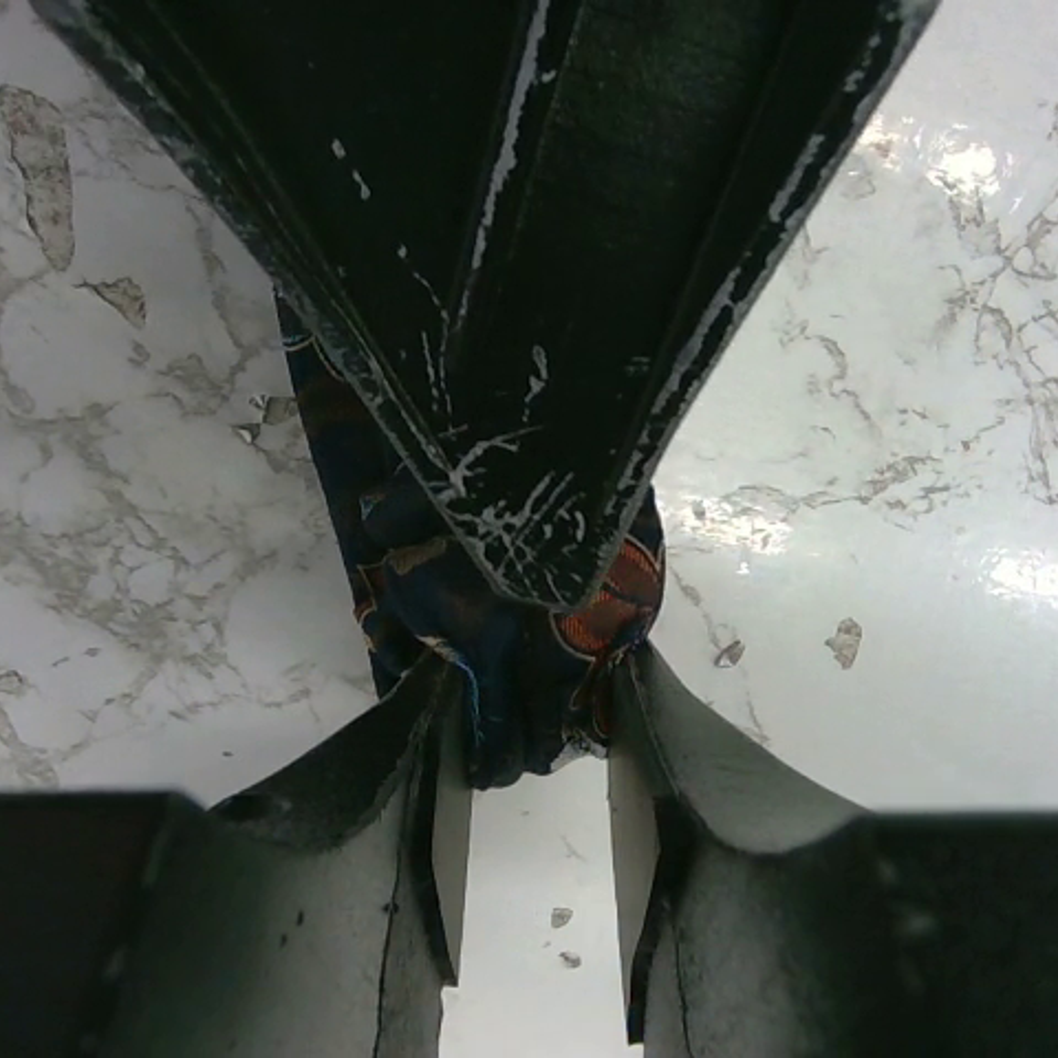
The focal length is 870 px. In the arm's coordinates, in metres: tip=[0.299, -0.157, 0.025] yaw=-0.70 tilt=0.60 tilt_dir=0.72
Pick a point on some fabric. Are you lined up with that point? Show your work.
Fabric: pixel (534, 662)
Spot straight below the gripper: (541, 640)
Offset right in the picture ≈ -0.002 m
Offset up in the picture ≈ 0.004 m
Picture right, in the arm's axes = (cos(yaw), sin(yaw)) = (cos(-0.70), sin(-0.70)) = (0.765, -0.644)
Picture up, in the arm's axes = (-sin(yaw), cos(yaw)) = (0.644, 0.765)
Move = offset right × picture right + offset up × picture up = -0.002 × (0.765, -0.644) + 0.004 × (0.644, 0.765) = (0.001, 0.004) m
Goal = tip + move = (0.299, -0.157) + (0.001, 0.004) = (0.300, -0.153) m
Length of the move = √(0.001² + 0.004²) = 0.004 m
Lined up (within 0.02 m)? 0.004 < 0.02, so yes
